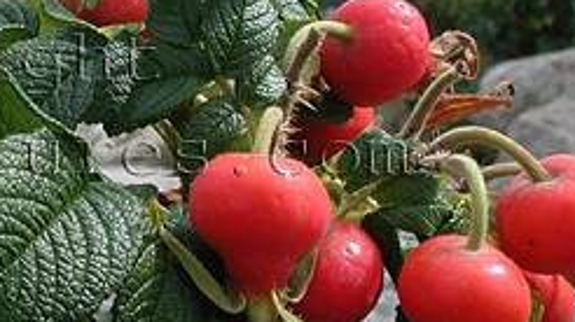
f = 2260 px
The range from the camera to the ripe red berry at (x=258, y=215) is 405 mm.
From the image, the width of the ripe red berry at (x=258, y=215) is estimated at 25 mm.
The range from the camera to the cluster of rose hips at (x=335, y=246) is 416 mm.
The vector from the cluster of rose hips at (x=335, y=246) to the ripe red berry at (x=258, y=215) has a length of 20 mm.
